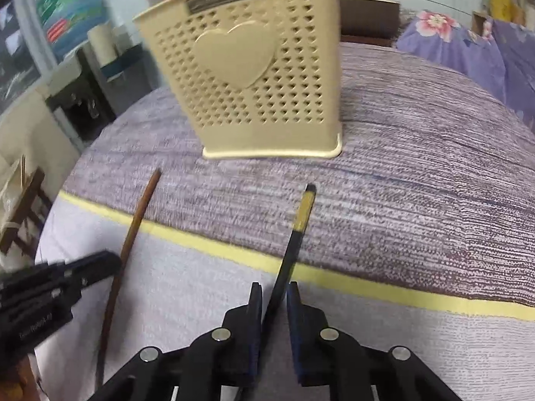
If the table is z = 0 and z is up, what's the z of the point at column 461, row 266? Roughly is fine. 0 millimeters
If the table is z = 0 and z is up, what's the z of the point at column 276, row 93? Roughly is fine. 61 millimeters
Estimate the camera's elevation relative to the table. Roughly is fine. 134 millimeters
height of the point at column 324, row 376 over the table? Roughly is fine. 53 millimeters
